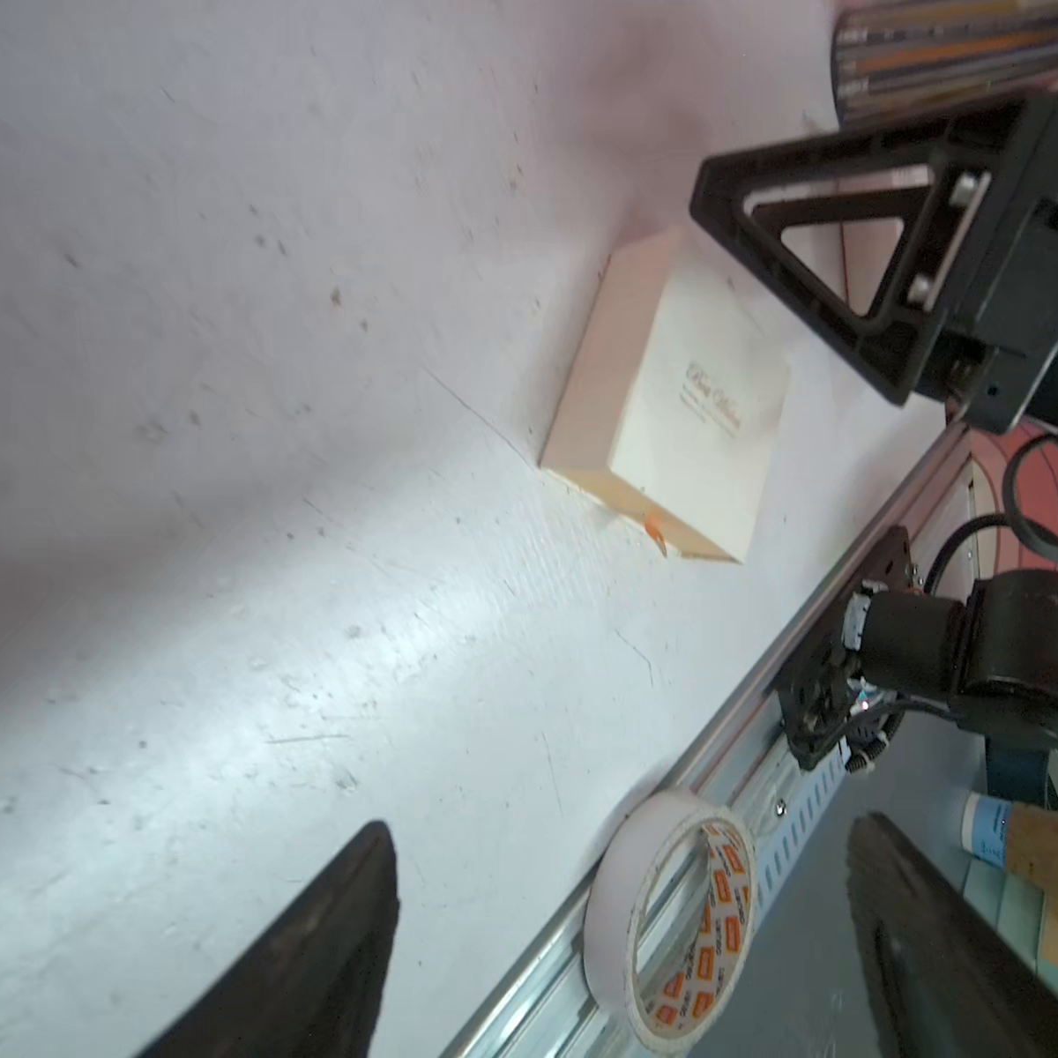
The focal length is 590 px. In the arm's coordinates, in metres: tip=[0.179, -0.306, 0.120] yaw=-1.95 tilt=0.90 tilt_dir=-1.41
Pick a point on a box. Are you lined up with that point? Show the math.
Box: pixel (661, 438)
Going straight down, the gripper lands at: (339, 696)
Error right in the picture ≈ 0.097 m
Error up in the picture ≈ 0.071 m
Picture right, in the arm's axes = (cos(yaw), sin(yaw)) = (cos(-1.95), sin(-1.95)) = (-0.370, -0.929)
Picture up, in the arm's axes = (-sin(yaw), cos(yaw)) = (0.929, -0.370)
Move = error right * picture right + error up * picture up = 0.097 * (-0.370, -0.929) + 0.071 * (0.929, -0.370) = (0.030, -0.116) m
Goal = tip + move = (0.179, -0.306) + (0.030, -0.116) = (0.209, -0.422) m
Distance to move = sqrt(0.030^2 + (-0.116)^2) = 0.120 m
Lined up (within 0.02 m)? 0.120 >= 0.02, so no
